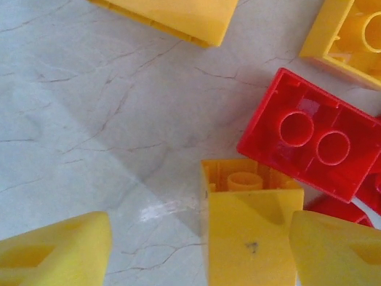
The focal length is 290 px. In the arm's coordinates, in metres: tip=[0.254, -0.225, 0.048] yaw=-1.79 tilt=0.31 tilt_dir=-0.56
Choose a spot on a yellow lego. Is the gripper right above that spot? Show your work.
Yellow lego: pixel (249, 223)
Going straight down, the gripper lands at: (196, 208)
Offset right in the image: about 0.018 m
Offset up in the image: about -0.001 m
Image right, in the arm's axes = (cos(yaw), sin(yaw)) = (cos(-1.79), sin(-1.79)) = (-0.217, -0.976)
Image up, in the arm's axes = (-sin(yaw), cos(yaw)) = (0.976, -0.217)
Move = offset right * image right + offset up * image up = 0.018 * (-0.217, -0.976) + (-0.001) * (0.976, -0.217) = (-0.005, -0.017) m
New position = tip + move = (0.254, -0.225) + (-0.005, -0.017) = (0.249, -0.242) m
Length of the move = sqrt((-0.005)^2 + (-0.017)^2) = 0.018 m
Lined up (within 0.02 m)? 0.018 < 0.02, so yes
